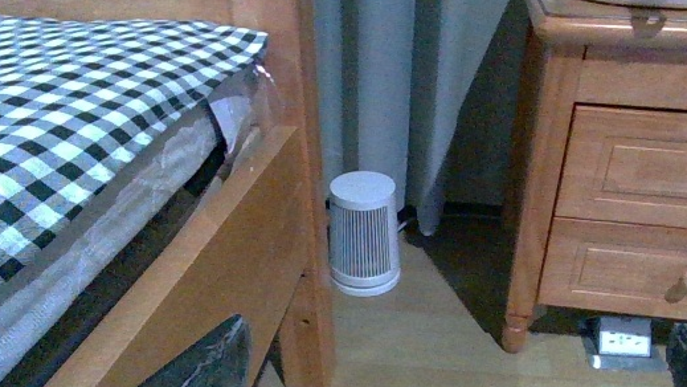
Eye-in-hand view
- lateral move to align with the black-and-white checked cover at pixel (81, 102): 19.4 cm to the left
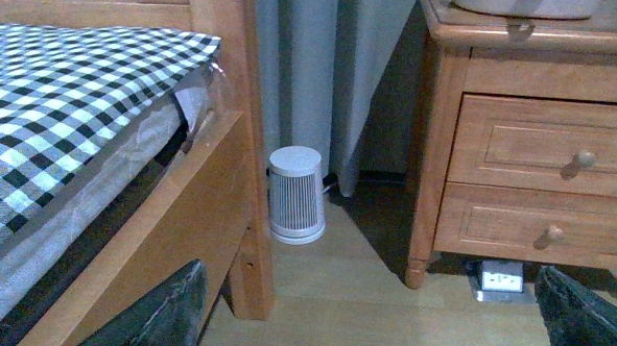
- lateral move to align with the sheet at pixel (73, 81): 20.2 cm to the left
